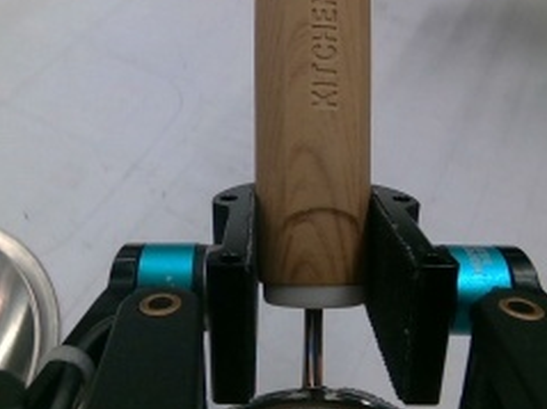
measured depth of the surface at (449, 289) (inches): 2.7
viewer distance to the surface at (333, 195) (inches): 3.3
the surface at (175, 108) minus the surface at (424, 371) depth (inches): 9.1
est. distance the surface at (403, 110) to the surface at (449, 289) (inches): 10.2
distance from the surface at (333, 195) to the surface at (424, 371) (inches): 1.2
